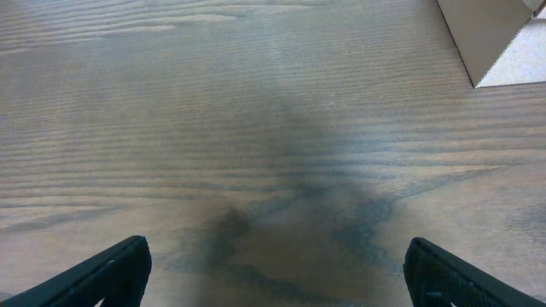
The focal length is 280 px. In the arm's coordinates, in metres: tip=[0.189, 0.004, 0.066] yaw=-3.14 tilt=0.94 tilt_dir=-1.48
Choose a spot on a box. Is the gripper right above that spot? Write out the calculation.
Box: at (497, 26)
Going straight down, the gripper lands at: (288, 270)
Gap right in the picture ≈ 0.138 m
Gap up in the picture ≈ 0.140 m
Picture right, in the arm's axes = (cos(yaw), sin(yaw)) = (cos(-3.14), sin(-3.14)) = (-1.000, -0.002)
Picture up, in the arm's axes = (-sin(yaw), cos(yaw)) = (0.002, -1.000)
Move = gap right · picture right + gap up · picture up = 0.138 · (-1.000, -0.002) + 0.140 · (0.002, -1.000) = (-0.138, -0.140) m
New position = tip + move = (0.189, 0.004) + (-0.138, -0.140) = (0.051, -0.136) m
Length of the move = √((-0.138)² + (-0.140)²) = 0.197 m
Lined up (within 0.02 m)? 0.197 ≥ 0.02, so no
